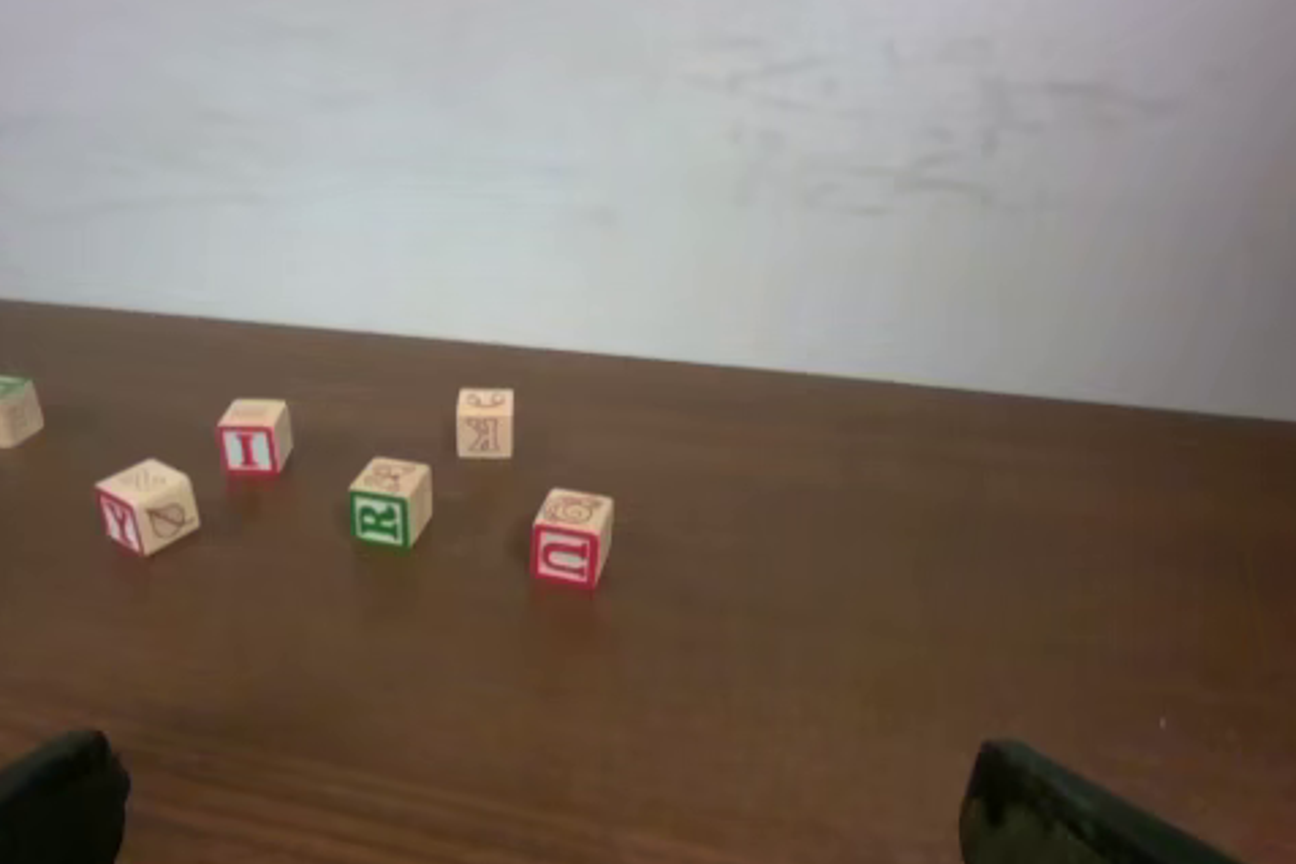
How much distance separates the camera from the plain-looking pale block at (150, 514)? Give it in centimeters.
about 40.0 centimeters

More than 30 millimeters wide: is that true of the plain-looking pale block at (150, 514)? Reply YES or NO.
YES

